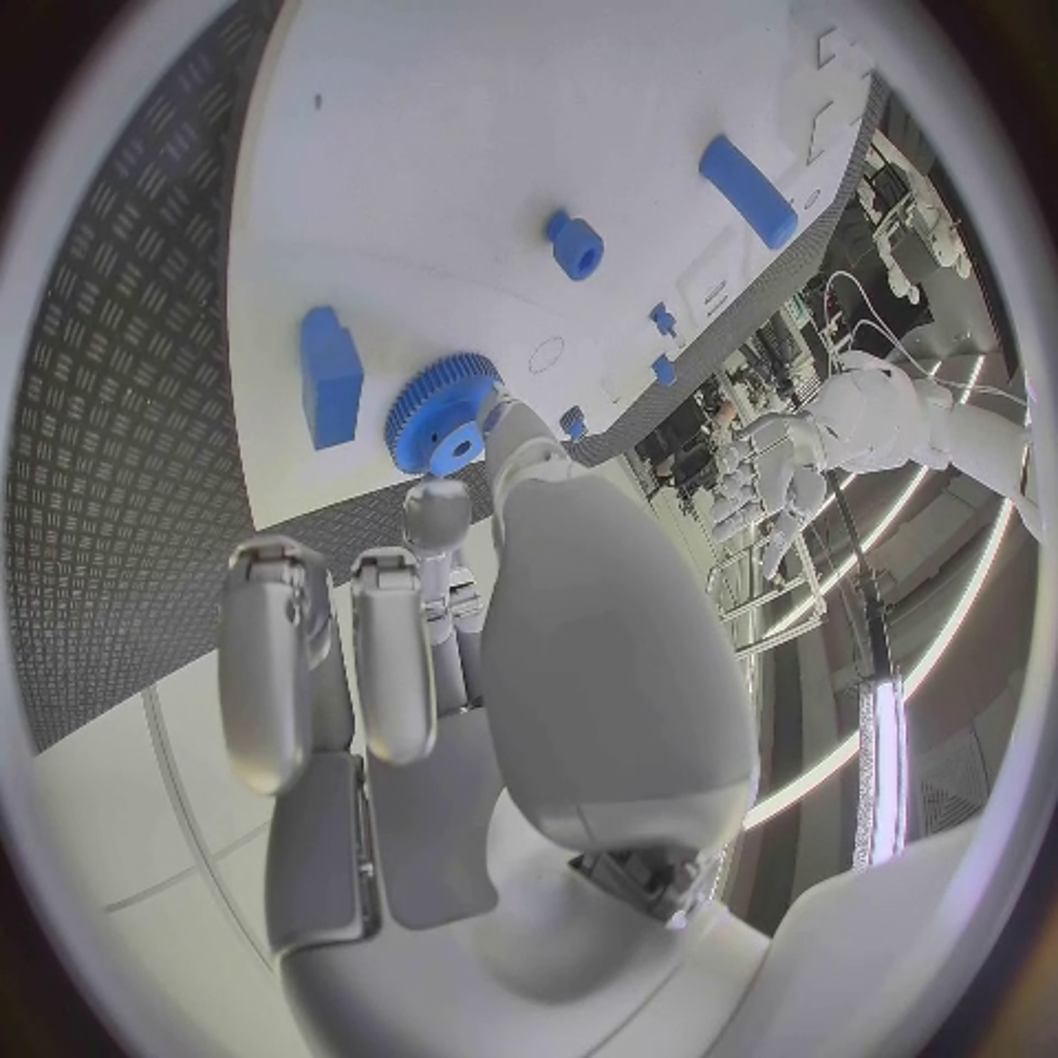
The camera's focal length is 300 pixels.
Query: The blue block @ 331,373 lands on which side, right or left, if the image is flipped side-to-side? Format: JSON
Result: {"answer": "right"}
Query: Raising the minimum range of a depth filter until one of the blue block @ 331,373 or the blue gear @ 430,424 is dropped, which goes first? Format: JSON
Result: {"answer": "the blue block"}
Query: A helper must lay a rope straight from the camera to one object. Which requires the shortest rope, the blue block @ 331,373 or the blue gear @ 430,424? Format: JSON
Result: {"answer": "the blue block"}
Query: If you stood in front of the camera facing into its lens, which hand would be on the side of the blue block @ 331,373: left or right? Format: JSON
Result: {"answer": "right"}
